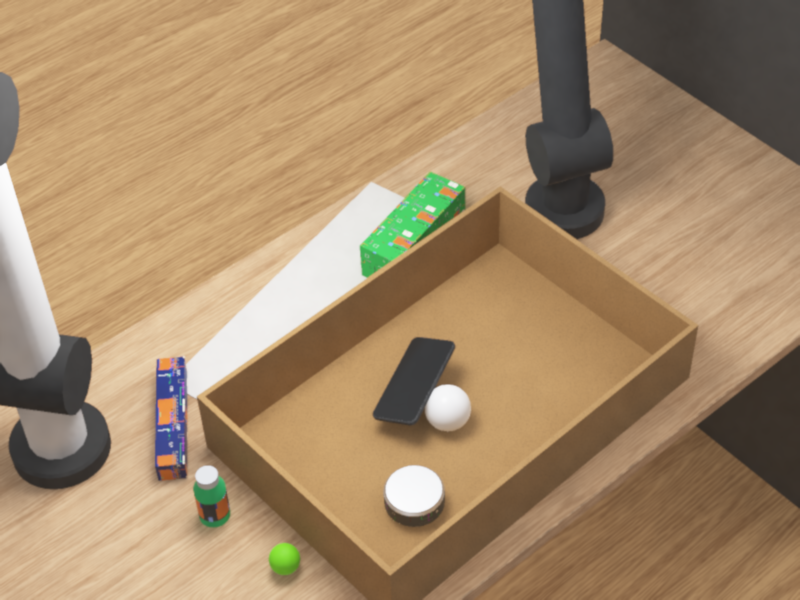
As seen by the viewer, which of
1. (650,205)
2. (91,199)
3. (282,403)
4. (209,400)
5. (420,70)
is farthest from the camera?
(420,70)

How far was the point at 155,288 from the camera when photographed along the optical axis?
141.07 inches

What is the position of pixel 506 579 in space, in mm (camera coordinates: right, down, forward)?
(209, 549, 3041)

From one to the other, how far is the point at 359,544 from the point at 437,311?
1.716 ft

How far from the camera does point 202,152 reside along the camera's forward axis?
153.03 inches

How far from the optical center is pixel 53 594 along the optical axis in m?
2.09

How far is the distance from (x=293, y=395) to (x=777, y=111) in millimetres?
950

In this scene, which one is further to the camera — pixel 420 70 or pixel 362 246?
pixel 420 70

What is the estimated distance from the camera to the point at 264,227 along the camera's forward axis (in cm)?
370.5

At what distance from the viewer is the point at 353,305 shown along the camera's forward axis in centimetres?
229.7

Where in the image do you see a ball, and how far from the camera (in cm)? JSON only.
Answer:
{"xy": [284, 559], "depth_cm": 207.1}

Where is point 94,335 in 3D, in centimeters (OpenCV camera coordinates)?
(-68.9, 8.0, 349.3)

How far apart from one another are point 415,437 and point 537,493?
0.21 metres

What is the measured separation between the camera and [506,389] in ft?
7.54

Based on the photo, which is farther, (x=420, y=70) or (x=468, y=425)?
(x=420, y=70)

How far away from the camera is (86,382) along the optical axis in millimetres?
2143

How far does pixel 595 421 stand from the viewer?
2148mm

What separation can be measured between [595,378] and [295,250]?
539mm
